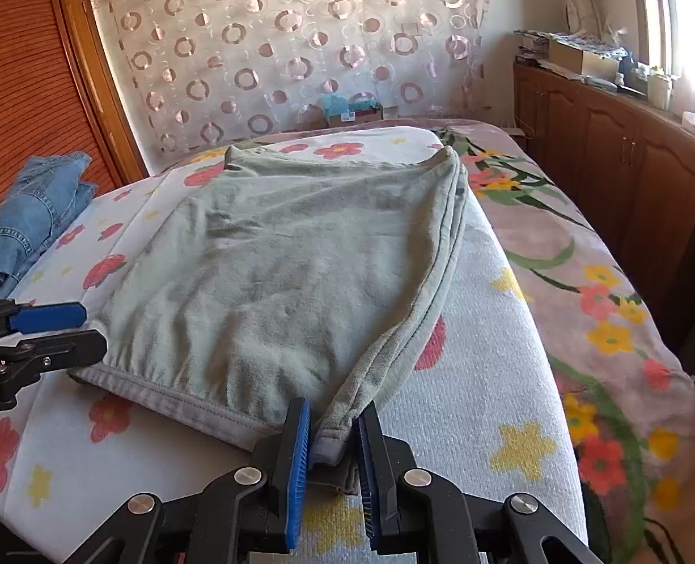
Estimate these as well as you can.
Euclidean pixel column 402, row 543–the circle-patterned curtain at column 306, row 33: 221.6 centimeters
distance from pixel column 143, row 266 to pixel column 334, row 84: 204.3 centimeters
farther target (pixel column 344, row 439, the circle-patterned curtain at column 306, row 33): the circle-patterned curtain at column 306, row 33
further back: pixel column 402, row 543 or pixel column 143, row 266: pixel column 143, row 266
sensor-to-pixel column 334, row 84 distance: 187.3 centimeters
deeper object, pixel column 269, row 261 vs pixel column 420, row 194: pixel column 420, row 194
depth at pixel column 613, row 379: 37.7 centimeters
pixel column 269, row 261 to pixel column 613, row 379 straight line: 48.0 centimeters
